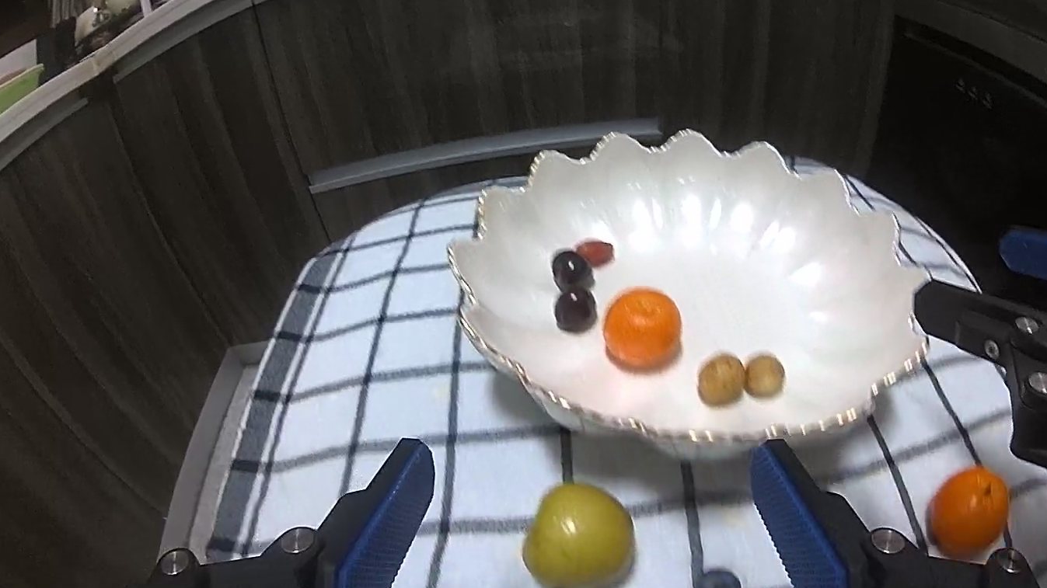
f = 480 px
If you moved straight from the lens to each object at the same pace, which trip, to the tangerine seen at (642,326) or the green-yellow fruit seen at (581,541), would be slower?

the tangerine

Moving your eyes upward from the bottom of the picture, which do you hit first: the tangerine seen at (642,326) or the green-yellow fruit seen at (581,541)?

the green-yellow fruit

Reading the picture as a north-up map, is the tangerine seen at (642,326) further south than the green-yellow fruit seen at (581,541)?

no

